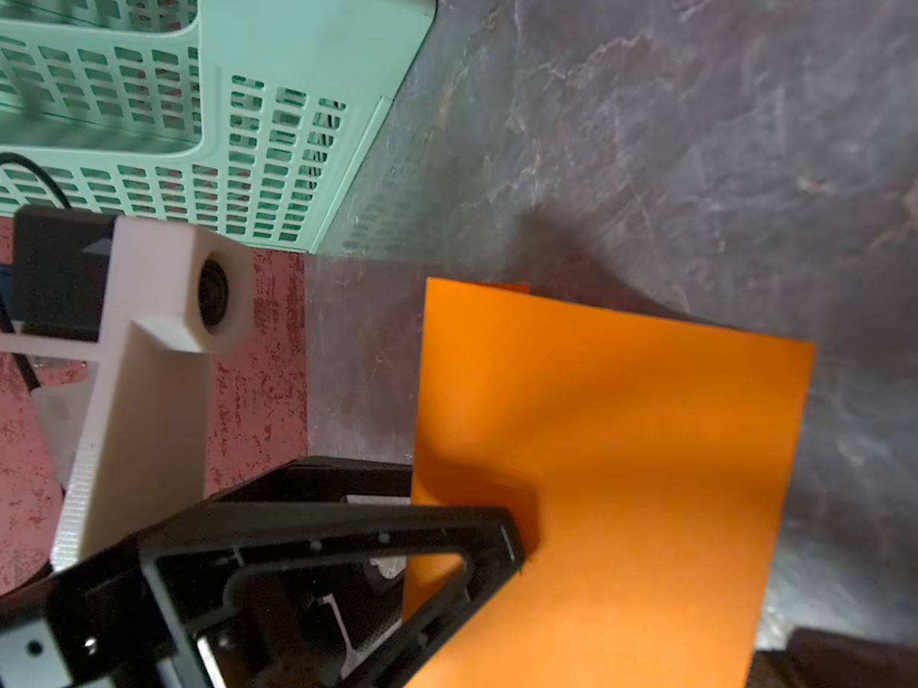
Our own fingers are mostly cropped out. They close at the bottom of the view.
In a straight line, how far is the paper at pixel (618, 424) from the fingertips, in cm? No need to be exact.
around 5 cm
